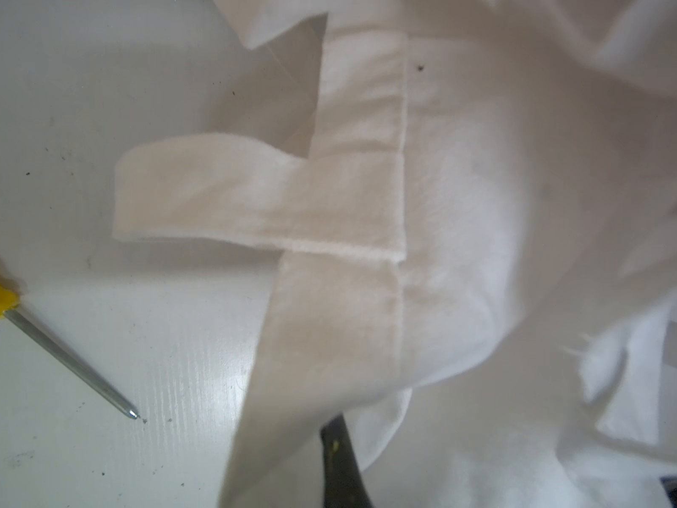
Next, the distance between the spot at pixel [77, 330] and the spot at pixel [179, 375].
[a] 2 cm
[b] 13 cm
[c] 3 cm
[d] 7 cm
[d] 7 cm
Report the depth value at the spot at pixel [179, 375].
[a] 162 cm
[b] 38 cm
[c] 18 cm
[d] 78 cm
[c] 18 cm
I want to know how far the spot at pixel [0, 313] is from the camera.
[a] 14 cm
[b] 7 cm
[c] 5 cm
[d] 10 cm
[a] 14 cm
